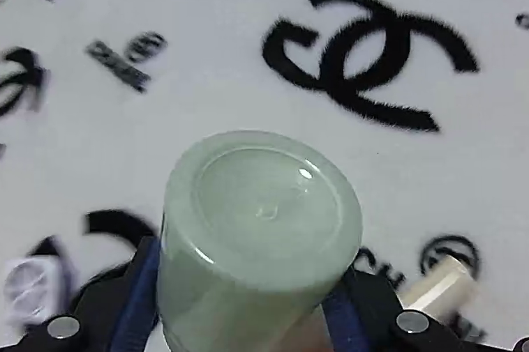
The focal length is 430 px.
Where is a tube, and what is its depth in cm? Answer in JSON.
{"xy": [438, 288], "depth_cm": 14.3}
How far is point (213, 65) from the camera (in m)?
0.248
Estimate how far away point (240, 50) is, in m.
0.251
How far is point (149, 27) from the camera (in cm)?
28.5
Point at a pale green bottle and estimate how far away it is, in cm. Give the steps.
Position in the image: (257, 249)
Endpoints: (160, 247), (349, 266)
Apparent span = sqrt((349 - 160)**2 + (266 - 247)**2) = 190 px
True span ~ 4.1 cm
Distance = focal length * true span / apparent span = 430 * 4.1 / 190 = 9.3 cm
